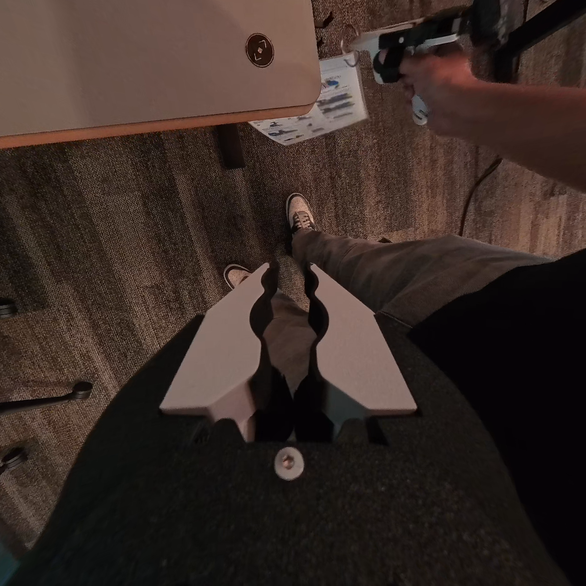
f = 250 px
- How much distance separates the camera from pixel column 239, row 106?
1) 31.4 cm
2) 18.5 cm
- 1)
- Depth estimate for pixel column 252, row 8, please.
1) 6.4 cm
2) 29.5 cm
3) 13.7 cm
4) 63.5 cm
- 2)
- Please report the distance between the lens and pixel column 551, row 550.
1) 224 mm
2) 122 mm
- 2)
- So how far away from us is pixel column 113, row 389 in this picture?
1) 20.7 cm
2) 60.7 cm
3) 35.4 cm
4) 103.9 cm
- 4)
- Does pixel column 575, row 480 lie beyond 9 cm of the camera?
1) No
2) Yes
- 2)
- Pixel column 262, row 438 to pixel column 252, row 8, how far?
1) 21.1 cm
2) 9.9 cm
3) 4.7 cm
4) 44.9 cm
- 4)
